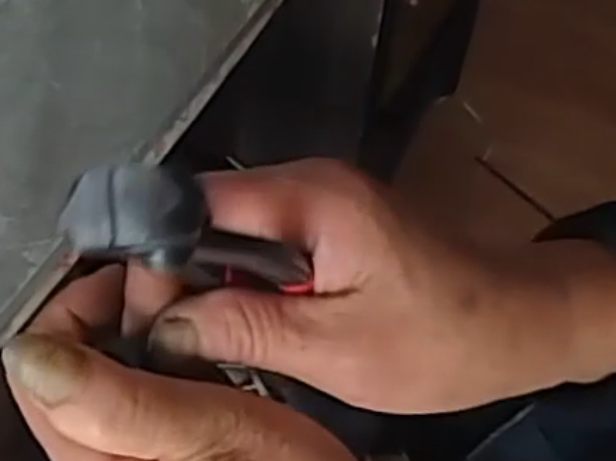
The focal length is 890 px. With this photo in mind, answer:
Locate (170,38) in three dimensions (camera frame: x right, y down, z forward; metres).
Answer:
(-0.074, -0.103, 0.466)

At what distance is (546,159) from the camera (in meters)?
1.49

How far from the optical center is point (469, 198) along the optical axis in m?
1.40

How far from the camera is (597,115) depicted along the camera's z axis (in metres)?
1.53

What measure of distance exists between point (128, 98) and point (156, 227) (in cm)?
30.0

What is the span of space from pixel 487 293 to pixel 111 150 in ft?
0.74

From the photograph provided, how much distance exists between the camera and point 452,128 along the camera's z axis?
146.5cm

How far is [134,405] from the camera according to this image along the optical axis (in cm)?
22.8

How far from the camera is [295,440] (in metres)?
0.25

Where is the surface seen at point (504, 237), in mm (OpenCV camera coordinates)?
(279, 8, 1366)

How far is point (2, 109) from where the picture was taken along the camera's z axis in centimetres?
42.9

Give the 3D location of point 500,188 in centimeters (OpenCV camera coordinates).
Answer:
(28.9, -6.8, 144.1)

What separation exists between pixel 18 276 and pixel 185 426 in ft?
0.57

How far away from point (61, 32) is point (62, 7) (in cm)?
2.0

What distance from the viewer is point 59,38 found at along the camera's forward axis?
462 millimetres

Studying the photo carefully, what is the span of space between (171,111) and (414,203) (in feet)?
3.16

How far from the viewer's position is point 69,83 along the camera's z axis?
0.44 meters

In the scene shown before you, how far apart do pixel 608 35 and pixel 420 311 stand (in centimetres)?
143.5
